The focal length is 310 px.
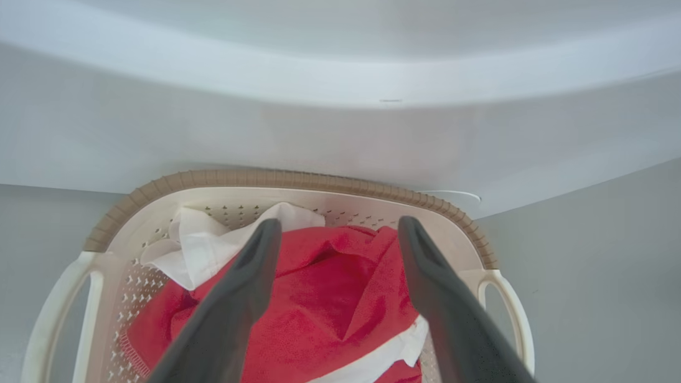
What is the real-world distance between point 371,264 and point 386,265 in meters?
0.014

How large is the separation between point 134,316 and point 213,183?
12.7cm

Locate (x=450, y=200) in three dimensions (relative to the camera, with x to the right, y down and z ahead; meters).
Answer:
(0.096, 0.008, 0.260)

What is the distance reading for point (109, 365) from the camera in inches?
8.09

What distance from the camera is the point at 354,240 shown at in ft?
0.669

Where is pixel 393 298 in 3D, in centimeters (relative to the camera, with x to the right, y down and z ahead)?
(3.3, 6.5, 18.1)

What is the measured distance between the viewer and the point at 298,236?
209mm

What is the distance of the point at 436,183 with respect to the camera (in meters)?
0.230

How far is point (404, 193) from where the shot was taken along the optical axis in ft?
0.786

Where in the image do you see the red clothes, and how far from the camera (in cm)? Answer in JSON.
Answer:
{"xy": [326, 296], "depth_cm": 19.5}

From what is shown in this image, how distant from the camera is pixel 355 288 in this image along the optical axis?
0.196m

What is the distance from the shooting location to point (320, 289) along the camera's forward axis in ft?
0.646

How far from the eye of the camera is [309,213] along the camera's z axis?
0.777 feet
